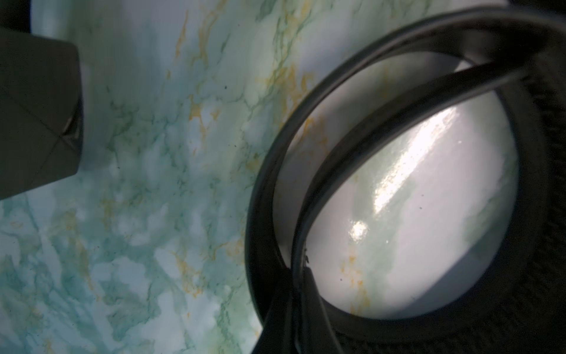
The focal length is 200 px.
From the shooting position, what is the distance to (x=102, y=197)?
0.117 m

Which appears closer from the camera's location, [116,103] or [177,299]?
[116,103]

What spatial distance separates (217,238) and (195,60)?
0.283 feet

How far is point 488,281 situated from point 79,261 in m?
0.249

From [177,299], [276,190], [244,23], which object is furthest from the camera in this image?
[177,299]

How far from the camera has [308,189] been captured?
9.5cm

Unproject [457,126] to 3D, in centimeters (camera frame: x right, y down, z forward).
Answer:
(6.6, -1.5, 7.9)

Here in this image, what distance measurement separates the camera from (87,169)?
11.2 centimetres

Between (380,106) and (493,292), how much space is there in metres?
0.108

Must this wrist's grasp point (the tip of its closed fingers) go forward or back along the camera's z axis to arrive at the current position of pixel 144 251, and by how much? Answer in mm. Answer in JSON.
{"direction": "forward", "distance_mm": 30}

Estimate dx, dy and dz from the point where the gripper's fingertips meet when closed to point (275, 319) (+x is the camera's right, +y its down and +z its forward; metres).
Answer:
(-0.005, -0.004, -0.031)

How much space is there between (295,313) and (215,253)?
6.4 cm

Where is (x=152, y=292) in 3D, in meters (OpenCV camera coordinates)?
(-0.096, 0.080, 0.135)

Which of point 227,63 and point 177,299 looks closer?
point 227,63

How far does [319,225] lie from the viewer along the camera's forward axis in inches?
3.98

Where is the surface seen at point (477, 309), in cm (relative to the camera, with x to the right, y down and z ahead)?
(9.7, 7.1, 10.4)

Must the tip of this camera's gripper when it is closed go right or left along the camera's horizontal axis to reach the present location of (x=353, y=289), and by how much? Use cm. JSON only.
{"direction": "right", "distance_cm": 3.4}

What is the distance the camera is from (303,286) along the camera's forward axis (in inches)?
3.10

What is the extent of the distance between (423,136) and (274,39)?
7.1cm

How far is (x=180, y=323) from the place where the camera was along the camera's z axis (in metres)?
0.141

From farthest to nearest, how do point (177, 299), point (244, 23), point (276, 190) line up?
point (177, 299) → point (276, 190) → point (244, 23)

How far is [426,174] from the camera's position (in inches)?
3.40

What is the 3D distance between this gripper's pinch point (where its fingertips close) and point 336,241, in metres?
0.028

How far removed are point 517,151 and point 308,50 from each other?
0.094 metres

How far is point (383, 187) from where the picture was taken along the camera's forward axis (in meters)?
0.091

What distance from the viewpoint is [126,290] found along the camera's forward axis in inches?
5.46

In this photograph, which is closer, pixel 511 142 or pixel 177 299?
pixel 511 142
